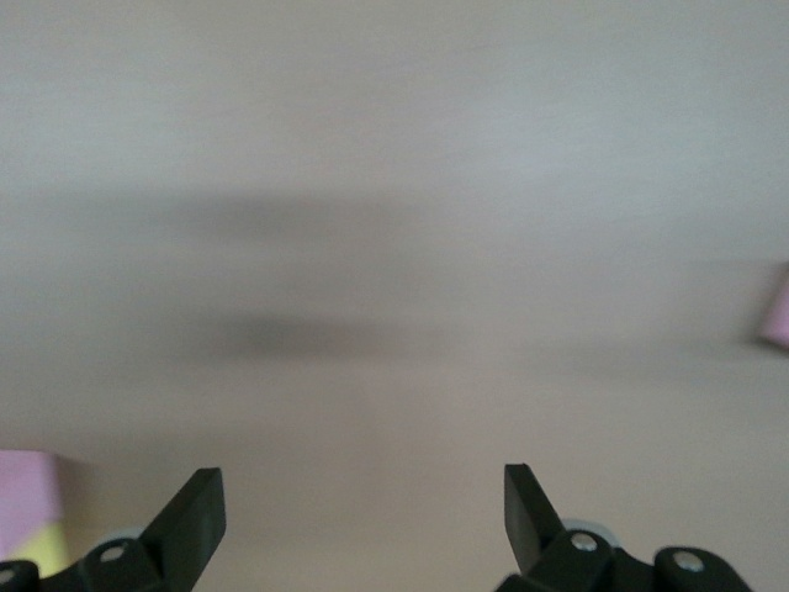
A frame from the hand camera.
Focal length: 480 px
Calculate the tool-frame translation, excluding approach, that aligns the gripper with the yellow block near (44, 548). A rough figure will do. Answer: 29 centimetres to the left, then 19 centimetres down
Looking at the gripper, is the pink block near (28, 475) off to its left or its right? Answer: Left
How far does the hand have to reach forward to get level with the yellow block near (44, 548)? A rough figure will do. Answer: 23 centimetres
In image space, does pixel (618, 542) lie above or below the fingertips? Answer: Below
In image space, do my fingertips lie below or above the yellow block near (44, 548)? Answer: Above
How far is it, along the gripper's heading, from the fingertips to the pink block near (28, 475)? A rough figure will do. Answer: 22 centimetres
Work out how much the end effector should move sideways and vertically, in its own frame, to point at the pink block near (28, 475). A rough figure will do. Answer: 30 centimetres to the left, then 12 centimetres down
